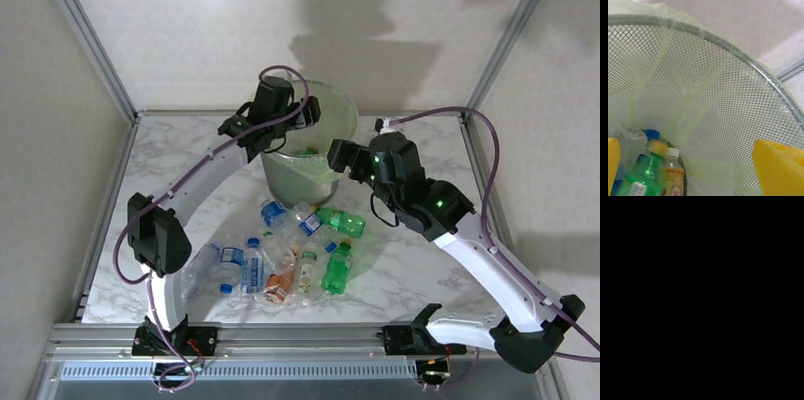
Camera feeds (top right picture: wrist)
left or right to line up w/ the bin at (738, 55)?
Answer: Hmm, right.
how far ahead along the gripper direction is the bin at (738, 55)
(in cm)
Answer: 9.3 centimetres from the fingertips.
